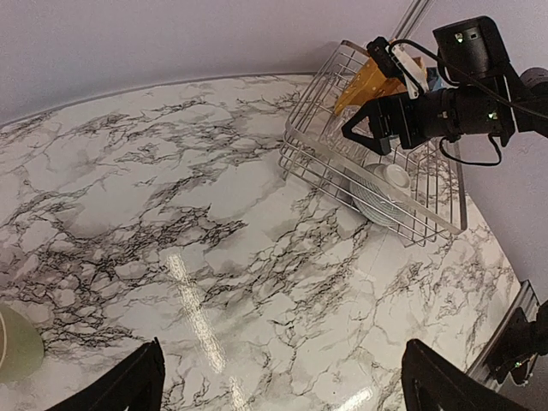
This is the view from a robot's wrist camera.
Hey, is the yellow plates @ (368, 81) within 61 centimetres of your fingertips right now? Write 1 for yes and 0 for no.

1

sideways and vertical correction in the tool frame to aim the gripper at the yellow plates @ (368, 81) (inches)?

Right: 5.6 inches / up: 4.0 inches

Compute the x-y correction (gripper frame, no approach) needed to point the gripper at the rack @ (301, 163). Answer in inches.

Right: 1.4 inches / down: 1.6 inches

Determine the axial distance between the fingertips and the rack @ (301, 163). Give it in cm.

40.4 centimetres

